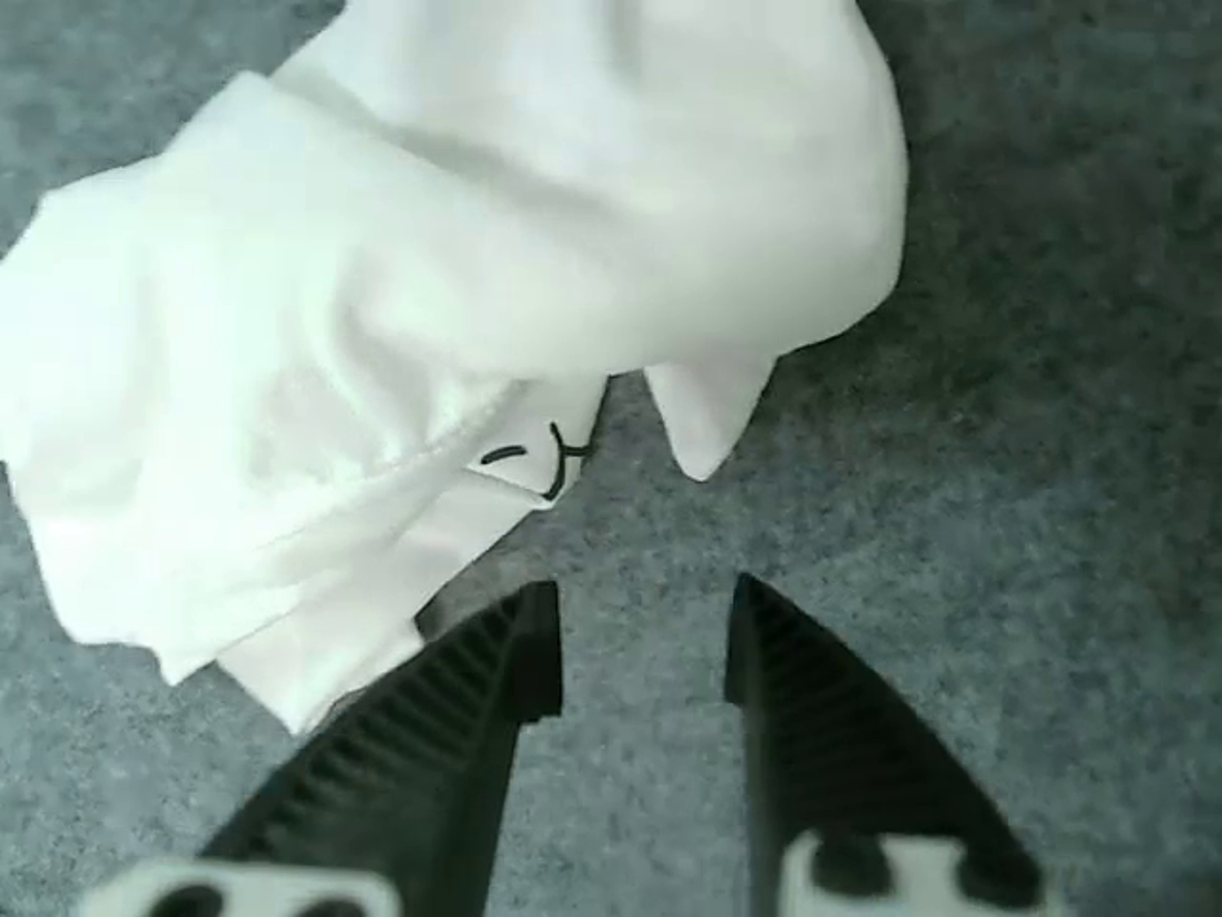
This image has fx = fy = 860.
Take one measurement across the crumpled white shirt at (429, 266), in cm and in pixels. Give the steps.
Real size ≈ 10.3 cm
Endpoints: (295, 52), (568, 489)
Apparent size = √((568 − 295)² + (489 − 52)²) = 515 px
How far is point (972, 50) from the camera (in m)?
0.18
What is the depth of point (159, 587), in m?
0.19
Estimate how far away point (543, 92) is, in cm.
15.6
